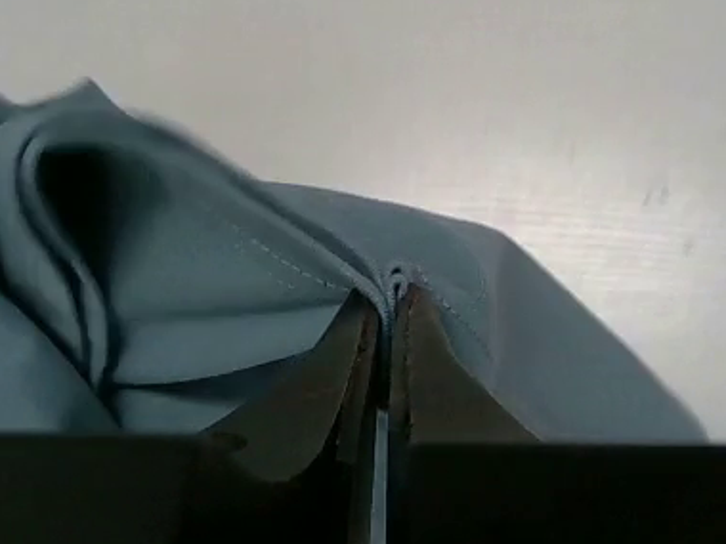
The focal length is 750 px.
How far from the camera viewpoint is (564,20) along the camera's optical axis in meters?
0.30

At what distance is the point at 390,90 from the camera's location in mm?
316

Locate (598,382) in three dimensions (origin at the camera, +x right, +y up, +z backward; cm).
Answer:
(8.6, -4.0, -26.9)

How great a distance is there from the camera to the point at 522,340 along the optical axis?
271mm

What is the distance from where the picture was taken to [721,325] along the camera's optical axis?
0.27 meters

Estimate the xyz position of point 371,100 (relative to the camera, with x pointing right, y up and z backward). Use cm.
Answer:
(0.4, 7.4, -31.8)

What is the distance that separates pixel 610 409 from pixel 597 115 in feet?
0.38

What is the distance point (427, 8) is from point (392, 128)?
0.06 meters

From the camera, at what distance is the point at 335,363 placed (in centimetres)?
10.4

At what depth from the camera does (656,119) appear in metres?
0.28

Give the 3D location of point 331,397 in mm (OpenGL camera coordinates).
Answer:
(-4, -15, -91)

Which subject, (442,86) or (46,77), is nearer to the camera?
(442,86)

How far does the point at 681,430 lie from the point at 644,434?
1.5 centimetres

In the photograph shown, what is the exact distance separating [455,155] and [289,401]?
228 mm

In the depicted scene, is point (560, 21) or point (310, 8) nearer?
point (560, 21)

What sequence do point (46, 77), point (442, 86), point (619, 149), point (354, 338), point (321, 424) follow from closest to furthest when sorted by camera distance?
point (321, 424) → point (354, 338) → point (619, 149) → point (442, 86) → point (46, 77)

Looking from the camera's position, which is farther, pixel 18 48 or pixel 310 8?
pixel 18 48

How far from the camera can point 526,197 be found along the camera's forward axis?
0.29 metres

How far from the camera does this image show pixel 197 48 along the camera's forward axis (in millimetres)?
345

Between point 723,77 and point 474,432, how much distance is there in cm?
25.5

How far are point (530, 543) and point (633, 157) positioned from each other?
278 mm

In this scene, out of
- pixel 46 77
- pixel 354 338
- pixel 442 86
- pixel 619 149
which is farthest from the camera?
pixel 46 77

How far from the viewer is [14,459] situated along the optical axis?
35 millimetres
